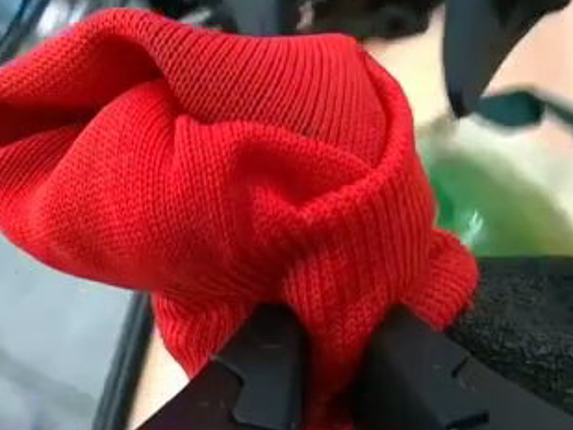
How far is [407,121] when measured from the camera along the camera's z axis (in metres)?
0.098

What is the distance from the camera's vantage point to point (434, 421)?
62 mm

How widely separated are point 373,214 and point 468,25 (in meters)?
0.095

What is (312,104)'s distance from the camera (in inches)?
3.62

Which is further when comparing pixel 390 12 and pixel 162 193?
pixel 390 12

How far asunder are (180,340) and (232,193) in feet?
0.107

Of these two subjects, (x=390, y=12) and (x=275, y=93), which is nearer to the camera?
(x=275, y=93)

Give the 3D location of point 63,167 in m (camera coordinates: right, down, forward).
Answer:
(-0.035, -0.007, 0.091)

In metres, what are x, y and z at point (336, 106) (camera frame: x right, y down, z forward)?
(0.008, -0.017, 0.093)

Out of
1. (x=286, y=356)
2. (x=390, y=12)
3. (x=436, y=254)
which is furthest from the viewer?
(x=390, y=12)

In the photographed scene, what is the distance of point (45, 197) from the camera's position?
9.3 cm

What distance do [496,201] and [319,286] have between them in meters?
0.224

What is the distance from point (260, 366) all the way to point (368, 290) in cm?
2.3

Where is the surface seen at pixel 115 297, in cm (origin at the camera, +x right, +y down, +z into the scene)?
(-64.6, 31.1, 224.9)

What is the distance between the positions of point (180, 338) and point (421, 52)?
54.1cm

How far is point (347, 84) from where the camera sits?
9.7 centimetres

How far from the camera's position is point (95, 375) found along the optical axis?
80.39 inches

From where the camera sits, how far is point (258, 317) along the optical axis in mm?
89

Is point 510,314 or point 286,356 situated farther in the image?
point 510,314

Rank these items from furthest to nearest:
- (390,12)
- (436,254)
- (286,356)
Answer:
(390,12) → (436,254) → (286,356)

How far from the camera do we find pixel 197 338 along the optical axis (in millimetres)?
100

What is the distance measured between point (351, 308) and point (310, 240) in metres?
0.013

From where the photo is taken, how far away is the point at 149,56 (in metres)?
0.092
